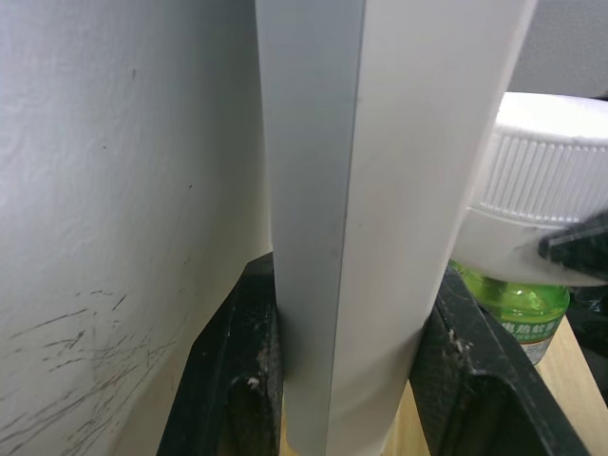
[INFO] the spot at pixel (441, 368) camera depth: 0.06 meters
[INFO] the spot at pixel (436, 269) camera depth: 0.06 meters
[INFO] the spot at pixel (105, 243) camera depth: 0.07 meters
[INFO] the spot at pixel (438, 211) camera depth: 0.06 meters
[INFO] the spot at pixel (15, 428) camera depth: 0.06 meters
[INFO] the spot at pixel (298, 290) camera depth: 0.06 meters
